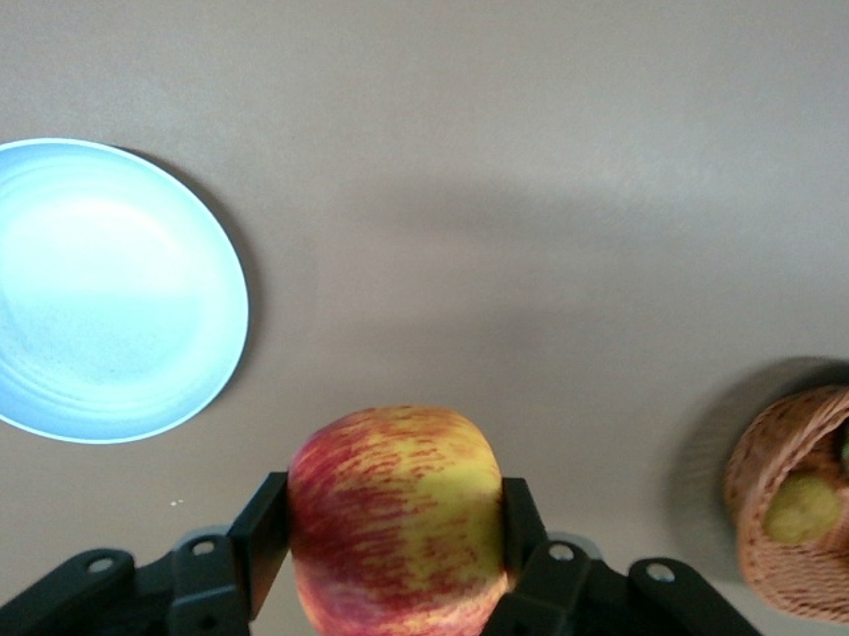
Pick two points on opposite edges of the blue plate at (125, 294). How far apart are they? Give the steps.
True span ≈ 19.3 cm
Opposite edges: (124, 151), (124, 440)
Span in the image = 440 - 151 = 289 px
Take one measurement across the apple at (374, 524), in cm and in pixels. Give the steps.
True span ≈ 5.7 cm
Opposite edges: (291, 529), (500, 517)
Span in the image = √((500 - 291)² + (529 - 517)²) = 209 px
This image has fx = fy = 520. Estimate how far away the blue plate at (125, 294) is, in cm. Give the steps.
Depth = focal length · true span / span in the image = 520 · 19.3 / 289 = 34.7 cm
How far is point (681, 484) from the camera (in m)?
0.48
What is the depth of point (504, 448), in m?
0.44
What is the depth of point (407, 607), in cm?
12.3
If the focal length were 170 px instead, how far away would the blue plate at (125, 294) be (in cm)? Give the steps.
Depth = focal length · true span / span in the image = 170 · 19.3 / 289 = 11.4 cm
